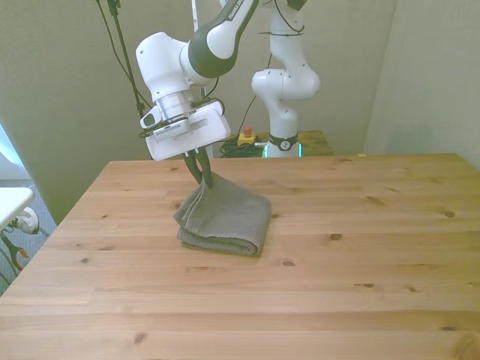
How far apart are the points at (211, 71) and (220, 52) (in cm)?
3.9
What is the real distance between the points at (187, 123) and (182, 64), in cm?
12.6
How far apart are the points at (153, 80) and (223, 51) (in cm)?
16.0
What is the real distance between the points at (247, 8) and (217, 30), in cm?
11.4
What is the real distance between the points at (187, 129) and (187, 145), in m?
0.04
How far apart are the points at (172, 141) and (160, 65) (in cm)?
16.3
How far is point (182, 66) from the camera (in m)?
0.65
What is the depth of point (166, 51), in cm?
61.6
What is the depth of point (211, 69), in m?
0.59
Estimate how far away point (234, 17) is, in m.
0.62
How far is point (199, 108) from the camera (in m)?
0.65
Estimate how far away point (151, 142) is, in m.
0.69
